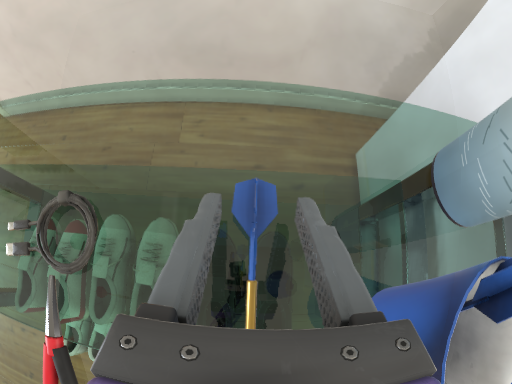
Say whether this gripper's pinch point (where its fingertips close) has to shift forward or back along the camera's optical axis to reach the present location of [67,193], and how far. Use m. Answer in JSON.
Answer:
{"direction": "forward", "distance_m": 0.020}

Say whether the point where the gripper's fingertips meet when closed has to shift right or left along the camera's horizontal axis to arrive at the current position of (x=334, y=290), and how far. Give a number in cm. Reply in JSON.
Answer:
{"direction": "right", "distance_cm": 2.6}

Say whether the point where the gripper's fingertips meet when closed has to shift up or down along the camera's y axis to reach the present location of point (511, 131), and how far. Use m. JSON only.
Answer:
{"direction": "up", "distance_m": 0.055}

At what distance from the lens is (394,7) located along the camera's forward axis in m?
0.53

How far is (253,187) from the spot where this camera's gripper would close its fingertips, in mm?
29

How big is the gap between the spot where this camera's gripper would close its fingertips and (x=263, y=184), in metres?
0.03

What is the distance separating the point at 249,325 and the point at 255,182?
0.11 meters

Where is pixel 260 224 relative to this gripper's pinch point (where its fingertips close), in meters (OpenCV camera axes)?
(0.001, 0.014, 0.022)

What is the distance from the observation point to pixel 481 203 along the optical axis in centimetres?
17.0

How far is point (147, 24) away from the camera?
0.63 m

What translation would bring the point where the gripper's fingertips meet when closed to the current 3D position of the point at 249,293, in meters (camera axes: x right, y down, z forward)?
(-0.007, 0.063, 0.011)

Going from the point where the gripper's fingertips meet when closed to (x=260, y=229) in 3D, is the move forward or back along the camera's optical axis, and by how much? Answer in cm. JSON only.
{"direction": "forward", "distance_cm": 2.1}

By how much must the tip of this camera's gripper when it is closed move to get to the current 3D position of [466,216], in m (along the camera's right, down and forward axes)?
(0.202, 0.014, 0.027)

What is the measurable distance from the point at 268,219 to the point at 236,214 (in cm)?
2.4

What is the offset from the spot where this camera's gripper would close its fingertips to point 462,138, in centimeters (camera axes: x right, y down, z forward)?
(19.5, -6.1, 2.3)

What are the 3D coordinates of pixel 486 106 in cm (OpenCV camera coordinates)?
(43.1, -16.0, 33.5)

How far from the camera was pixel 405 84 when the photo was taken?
83.9cm

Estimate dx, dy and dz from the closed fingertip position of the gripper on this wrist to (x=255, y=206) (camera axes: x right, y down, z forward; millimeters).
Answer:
(-2, 0, 10)

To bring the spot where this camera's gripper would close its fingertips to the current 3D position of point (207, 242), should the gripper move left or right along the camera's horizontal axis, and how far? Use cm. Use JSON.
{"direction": "left", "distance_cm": 2.4}

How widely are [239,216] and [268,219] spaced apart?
0.070 ft
